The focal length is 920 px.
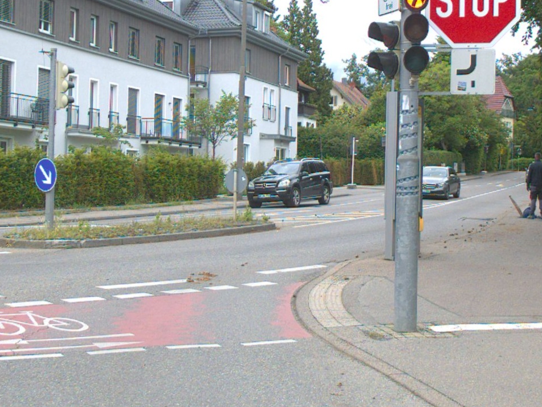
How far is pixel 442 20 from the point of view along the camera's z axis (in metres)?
8.90

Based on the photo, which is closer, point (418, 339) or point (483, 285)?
point (418, 339)

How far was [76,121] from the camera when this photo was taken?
43.0 metres

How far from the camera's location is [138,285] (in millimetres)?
11928

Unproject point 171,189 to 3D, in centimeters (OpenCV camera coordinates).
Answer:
(-400, -53, 3706)

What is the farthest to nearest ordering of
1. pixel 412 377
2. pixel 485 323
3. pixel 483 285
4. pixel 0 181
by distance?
pixel 0 181, pixel 483 285, pixel 485 323, pixel 412 377

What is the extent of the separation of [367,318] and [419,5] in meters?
3.11

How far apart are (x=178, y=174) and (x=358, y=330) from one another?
29.1 m

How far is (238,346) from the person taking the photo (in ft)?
26.9

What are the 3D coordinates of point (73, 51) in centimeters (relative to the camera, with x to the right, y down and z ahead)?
(-918, -673, 4247)

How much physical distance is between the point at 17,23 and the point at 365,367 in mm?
34264

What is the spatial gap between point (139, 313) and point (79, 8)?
35.5 metres

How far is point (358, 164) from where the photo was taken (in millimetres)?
63741

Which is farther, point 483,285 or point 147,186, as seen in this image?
point 147,186

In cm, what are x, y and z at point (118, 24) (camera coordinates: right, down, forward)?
(-775, -860, 4620)

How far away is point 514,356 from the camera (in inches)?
305

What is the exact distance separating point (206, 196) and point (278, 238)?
67.2 ft

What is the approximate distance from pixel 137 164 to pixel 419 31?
3250 centimetres

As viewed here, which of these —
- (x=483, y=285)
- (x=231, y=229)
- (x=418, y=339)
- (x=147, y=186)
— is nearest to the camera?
(x=418, y=339)

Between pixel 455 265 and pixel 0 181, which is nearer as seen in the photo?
pixel 455 265

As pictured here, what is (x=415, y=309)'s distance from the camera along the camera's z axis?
9998mm

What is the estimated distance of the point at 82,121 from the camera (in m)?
43.3

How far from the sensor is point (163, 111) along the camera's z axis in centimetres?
5110
